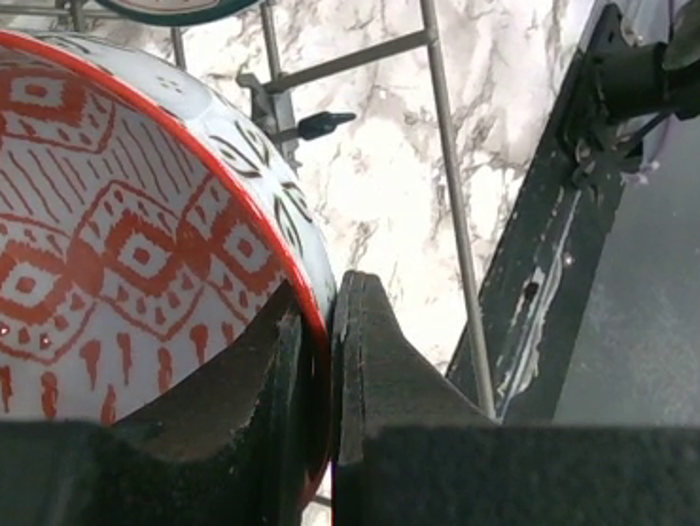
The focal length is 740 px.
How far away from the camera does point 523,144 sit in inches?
22.86

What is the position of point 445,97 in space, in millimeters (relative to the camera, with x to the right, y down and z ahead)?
(32, -55, 242)

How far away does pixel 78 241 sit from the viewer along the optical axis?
171 mm

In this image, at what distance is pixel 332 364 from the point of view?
0.098 m

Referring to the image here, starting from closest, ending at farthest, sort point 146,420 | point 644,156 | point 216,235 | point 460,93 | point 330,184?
1. point 146,420
2. point 216,235
3. point 330,184
4. point 460,93
5. point 644,156

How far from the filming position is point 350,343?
105 mm

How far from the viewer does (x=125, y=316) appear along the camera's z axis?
0.174 m

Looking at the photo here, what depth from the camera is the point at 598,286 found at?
650 mm

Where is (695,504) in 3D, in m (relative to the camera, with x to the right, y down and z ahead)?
(0.015, 0.010, 0.032)

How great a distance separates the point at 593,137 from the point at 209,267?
0.557m

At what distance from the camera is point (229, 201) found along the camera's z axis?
152mm

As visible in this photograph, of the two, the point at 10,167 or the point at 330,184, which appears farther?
the point at 330,184

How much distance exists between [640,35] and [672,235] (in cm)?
21.4

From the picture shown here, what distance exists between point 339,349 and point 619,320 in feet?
2.037

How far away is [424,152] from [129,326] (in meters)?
0.346

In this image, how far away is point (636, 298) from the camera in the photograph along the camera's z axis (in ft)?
2.303

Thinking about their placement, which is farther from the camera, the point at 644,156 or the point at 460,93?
the point at 644,156

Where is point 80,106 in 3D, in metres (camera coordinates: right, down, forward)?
(-0.055, -0.032, 0.150)

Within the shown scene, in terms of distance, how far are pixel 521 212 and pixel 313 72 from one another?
32.7 cm

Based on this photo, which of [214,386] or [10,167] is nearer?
[214,386]

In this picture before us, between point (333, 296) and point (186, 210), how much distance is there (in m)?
0.047

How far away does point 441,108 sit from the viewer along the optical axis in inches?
9.59

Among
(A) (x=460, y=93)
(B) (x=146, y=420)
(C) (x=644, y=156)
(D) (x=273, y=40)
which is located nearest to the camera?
(B) (x=146, y=420)
